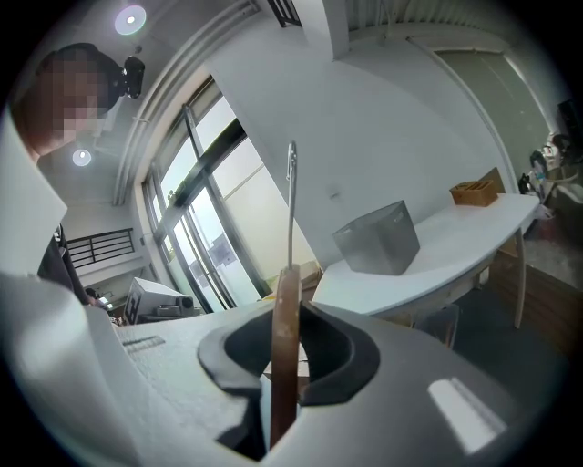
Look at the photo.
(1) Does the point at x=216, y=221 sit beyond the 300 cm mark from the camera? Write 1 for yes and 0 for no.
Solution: 0
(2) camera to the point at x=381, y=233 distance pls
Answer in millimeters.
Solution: 442 mm
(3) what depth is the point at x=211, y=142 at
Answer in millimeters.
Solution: 1624 mm
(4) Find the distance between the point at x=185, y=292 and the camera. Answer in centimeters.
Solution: 262.0 cm
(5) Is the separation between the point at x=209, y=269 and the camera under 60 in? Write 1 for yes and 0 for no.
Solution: 0
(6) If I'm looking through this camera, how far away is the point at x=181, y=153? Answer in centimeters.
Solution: 208.2 cm
